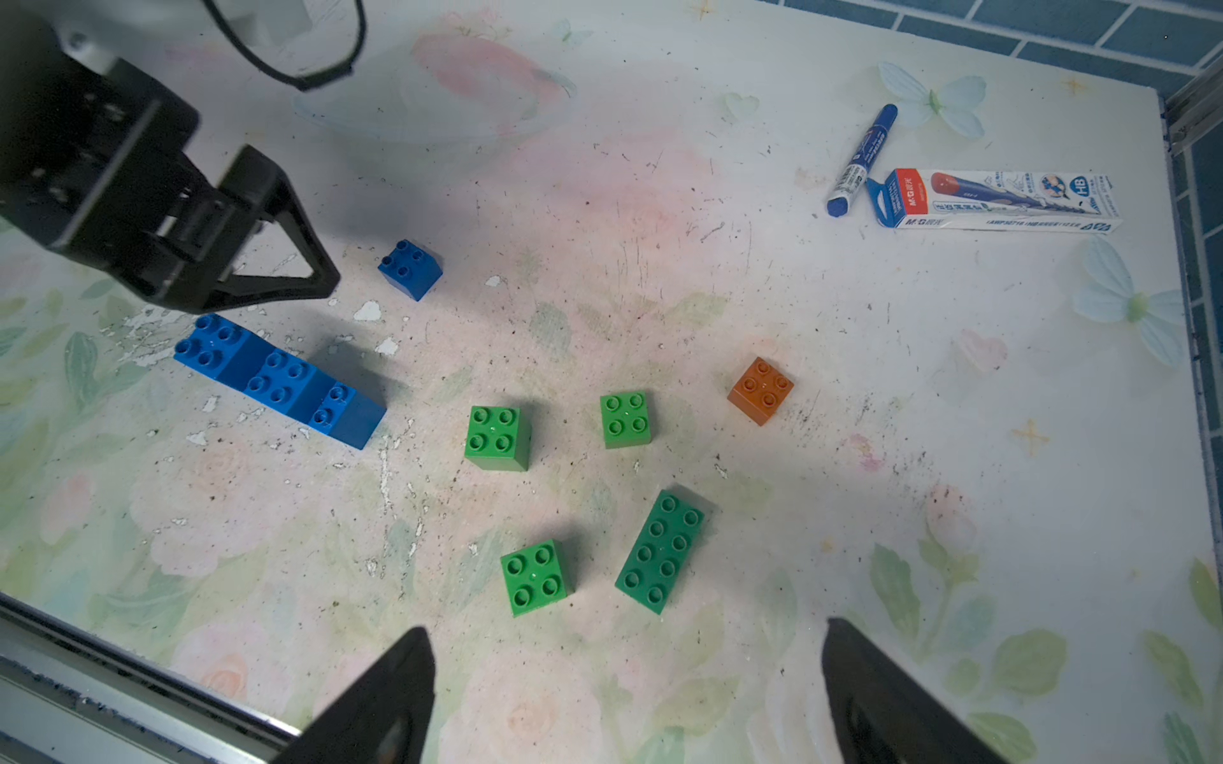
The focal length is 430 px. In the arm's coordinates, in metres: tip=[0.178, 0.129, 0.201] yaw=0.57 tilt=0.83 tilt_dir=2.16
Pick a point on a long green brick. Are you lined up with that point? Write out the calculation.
Long green brick: pixel (651, 568)
Spot straight below the gripper: (625, 596)
Error right in the picture ≈ 0.016 m
Error up in the picture ≈ 0.014 m
Picture right, in the arm's axes = (cos(yaw), sin(yaw)) = (cos(0.57), sin(0.57)) = (0.842, 0.540)
Picture up, in the arm's axes = (-sin(yaw), cos(yaw)) = (-0.540, 0.842)
Move = error right × picture right + error up × picture up = 0.016 × (0.842, 0.540) + 0.014 × (-0.540, 0.842) = (0.006, 0.020) m
New position = tip + move = (0.178, 0.129) + (0.006, 0.020) = (0.184, 0.149) m
Length of the move = √(0.006² + 0.020²) = 0.021 m
Lined up (within 0.02 m)? 0.021 ≥ 0.02, so no
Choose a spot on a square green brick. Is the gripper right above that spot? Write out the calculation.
Square green brick: pixel (532, 571)
Spot straight below the gripper: (625, 596)
Error right in the picture ≈ -0.053 m
Error up in the picture ≈ 0.012 m
Picture right, in the arm's axes = (cos(yaw), sin(yaw)) = (cos(0.57), sin(0.57)) = (0.842, 0.540)
Picture up, in the arm's axes = (-sin(yaw), cos(yaw)) = (-0.540, 0.842)
Move = error right × picture right + error up × picture up = -0.053 × (0.842, 0.540) + 0.012 × (-0.540, 0.842) = (-0.051, -0.019) m
New position = tip + move = (0.178, 0.129) + (-0.051, -0.019) = (0.127, 0.110) m
Length of the move = √((-0.051)² + (-0.019)²) = 0.054 m
Lined up (within 0.02 m)? 0.054 ≥ 0.02, so no
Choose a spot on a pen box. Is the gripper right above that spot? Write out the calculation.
Pen box: pixel (983, 200)
Spot straight below the gripper: (625, 596)
Error right in the picture ≈ 0.296 m
Error up in the picture ≈ 0.283 m
Picture right, in the arm's axes = (cos(yaw), sin(yaw)) = (cos(0.57), sin(0.57)) = (0.842, 0.540)
Picture up, in the arm's axes = (-sin(yaw), cos(yaw)) = (-0.540, 0.842)
Move = error right × picture right + error up × picture up = 0.296 × (0.842, 0.540) + 0.283 × (-0.540, 0.842) = (0.096, 0.398) m
New position = tip + move = (0.178, 0.129) + (0.096, 0.398) = (0.274, 0.527) m
Length of the move = √(0.096² + 0.398²) = 0.409 m
Lined up (within 0.02 m)? 0.409 ≥ 0.02, so no
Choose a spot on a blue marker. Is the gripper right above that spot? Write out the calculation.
Blue marker: pixel (872, 141)
Spot straight below the gripper: (625, 596)
Error right in the picture ≈ 0.211 m
Error up in the picture ≈ 0.335 m
Picture right, in the arm's axes = (cos(yaw), sin(yaw)) = (cos(0.57), sin(0.57)) = (0.842, 0.540)
Picture up, in the arm's axes = (-sin(yaw), cos(yaw)) = (-0.540, 0.842)
Move = error right × picture right + error up × picture up = 0.211 × (0.842, 0.540) + 0.335 × (-0.540, 0.842) = (-0.003, 0.396) m
New position = tip + move = (0.178, 0.129) + (-0.003, 0.396) = (0.175, 0.525) m
Length of the move = √((-0.003)² + 0.396²) = 0.396 m
Lined up (within 0.02 m)? 0.396 ≥ 0.02, so no
